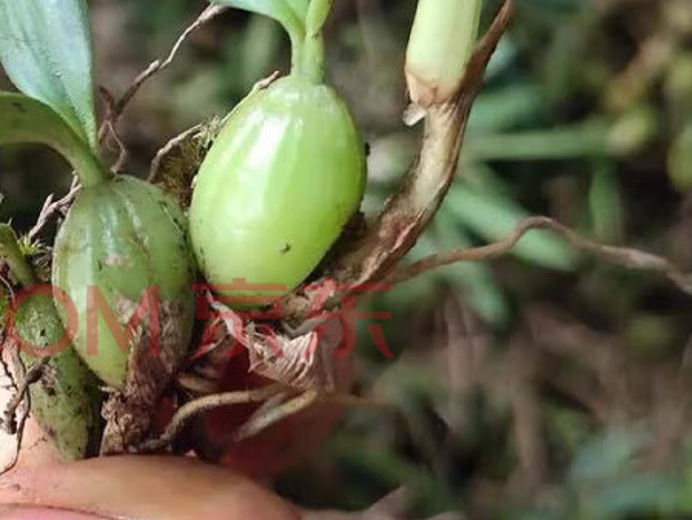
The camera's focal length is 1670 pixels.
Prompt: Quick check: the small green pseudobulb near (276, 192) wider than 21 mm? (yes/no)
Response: No

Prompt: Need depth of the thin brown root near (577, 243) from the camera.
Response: The camera is 116 mm from the thin brown root near (577, 243).

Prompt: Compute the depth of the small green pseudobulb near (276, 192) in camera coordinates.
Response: 105 mm.

